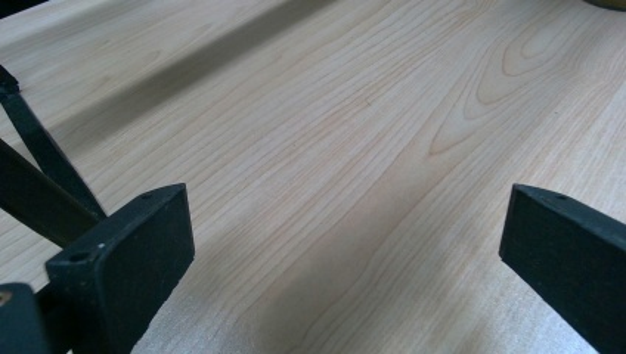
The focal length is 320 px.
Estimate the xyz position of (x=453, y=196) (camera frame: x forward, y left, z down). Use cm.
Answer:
(13.3, -5.9, 0.8)

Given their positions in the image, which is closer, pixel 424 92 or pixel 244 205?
pixel 244 205

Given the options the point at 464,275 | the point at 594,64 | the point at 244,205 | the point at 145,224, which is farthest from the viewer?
the point at 594,64

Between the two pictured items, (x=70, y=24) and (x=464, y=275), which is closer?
(x=464, y=275)

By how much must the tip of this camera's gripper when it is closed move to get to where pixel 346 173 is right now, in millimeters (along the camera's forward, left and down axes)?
(35, -6, -9)

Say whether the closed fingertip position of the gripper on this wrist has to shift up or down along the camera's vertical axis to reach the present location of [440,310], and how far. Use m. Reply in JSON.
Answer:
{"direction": "down", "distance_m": 0.037}

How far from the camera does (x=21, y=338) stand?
0.04m

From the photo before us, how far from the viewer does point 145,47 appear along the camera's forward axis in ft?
0.84

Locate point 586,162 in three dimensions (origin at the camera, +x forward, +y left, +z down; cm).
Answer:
(13.5, -11.6, -0.6)

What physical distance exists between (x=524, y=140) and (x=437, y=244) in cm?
7.1

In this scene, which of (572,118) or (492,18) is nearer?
(572,118)

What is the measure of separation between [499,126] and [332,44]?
0.399 ft

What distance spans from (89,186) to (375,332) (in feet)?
0.51

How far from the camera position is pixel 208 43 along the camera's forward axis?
0.25m

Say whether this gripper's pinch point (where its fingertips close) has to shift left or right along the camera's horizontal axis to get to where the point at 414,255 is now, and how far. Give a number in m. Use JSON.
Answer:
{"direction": "right", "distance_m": 0.028}

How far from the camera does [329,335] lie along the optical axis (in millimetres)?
106

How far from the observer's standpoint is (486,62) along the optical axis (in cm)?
18.7

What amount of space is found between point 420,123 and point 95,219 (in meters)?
0.15

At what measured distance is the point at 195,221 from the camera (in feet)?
0.47

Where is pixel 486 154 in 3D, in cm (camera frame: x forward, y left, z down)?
(14.5, -7.9, -1.1)

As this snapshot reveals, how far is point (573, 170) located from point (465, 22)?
0.13 m

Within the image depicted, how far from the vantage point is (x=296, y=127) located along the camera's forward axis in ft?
0.57

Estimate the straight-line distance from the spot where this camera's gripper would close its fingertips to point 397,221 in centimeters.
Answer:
3.1

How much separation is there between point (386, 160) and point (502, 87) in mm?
81

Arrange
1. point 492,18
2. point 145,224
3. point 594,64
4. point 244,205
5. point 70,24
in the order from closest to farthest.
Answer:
point 145,224
point 244,205
point 594,64
point 492,18
point 70,24

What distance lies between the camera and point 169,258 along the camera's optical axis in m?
0.08

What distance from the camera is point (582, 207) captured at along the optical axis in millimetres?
70
